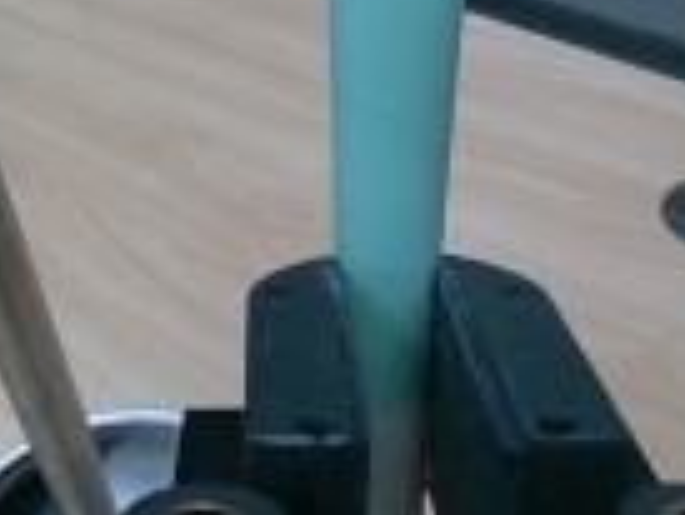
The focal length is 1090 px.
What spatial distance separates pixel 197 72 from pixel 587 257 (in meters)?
0.245

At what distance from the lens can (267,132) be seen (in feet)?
1.869

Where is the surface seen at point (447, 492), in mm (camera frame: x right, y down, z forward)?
(9, 21, 97)

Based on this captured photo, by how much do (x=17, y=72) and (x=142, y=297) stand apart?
7.88 inches

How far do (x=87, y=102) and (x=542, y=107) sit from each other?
0.245m

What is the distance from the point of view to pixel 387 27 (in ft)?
0.272

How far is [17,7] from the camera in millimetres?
664

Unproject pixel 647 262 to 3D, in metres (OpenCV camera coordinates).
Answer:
(0.136, 0.002, 0.494)

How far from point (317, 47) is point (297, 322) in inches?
21.32

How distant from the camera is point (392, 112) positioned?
0.287ft

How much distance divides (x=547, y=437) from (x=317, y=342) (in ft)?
0.071

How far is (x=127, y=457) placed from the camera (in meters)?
0.430

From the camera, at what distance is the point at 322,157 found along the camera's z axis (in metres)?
0.553

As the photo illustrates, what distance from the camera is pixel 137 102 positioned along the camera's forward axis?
59.3cm

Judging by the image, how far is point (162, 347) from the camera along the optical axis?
47.1cm

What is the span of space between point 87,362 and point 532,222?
21.4cm

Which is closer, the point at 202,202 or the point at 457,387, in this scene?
the point at 457,387

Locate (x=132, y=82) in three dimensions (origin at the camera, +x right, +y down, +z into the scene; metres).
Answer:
(-0.118, -0.098, 0.605)

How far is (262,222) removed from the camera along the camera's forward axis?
522 millimetres
